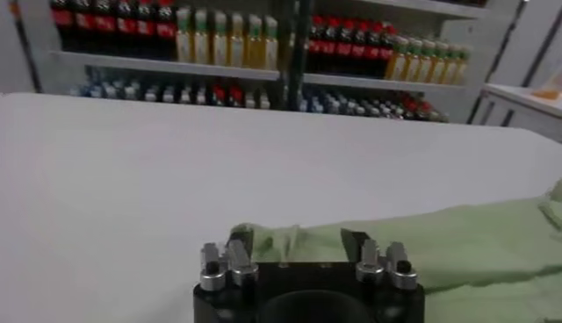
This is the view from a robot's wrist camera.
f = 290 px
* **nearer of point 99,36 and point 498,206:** point 498,206
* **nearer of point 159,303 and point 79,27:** point 159,303
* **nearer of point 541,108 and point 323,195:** point 323,195
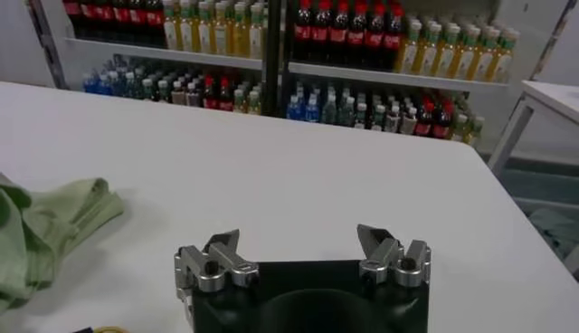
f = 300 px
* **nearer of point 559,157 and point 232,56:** point 232,56
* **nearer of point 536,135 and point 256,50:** point 256,50
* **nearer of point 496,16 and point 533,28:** point 533,28
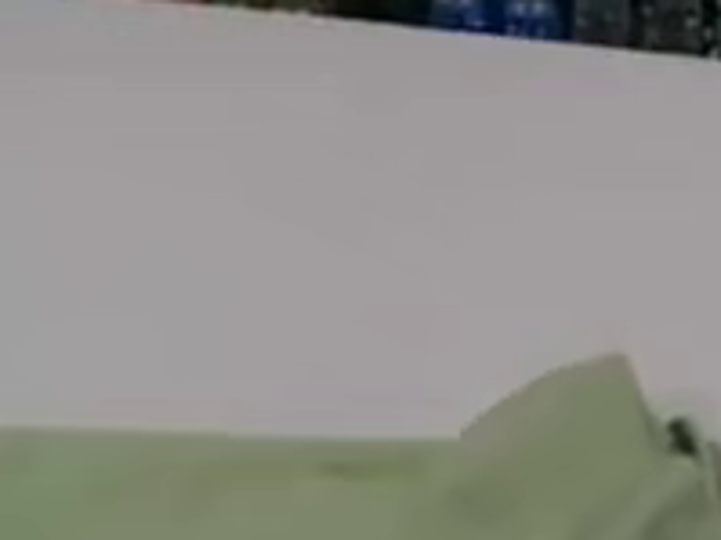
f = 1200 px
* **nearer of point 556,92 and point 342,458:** point 342,458
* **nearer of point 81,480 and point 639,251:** point 81,480
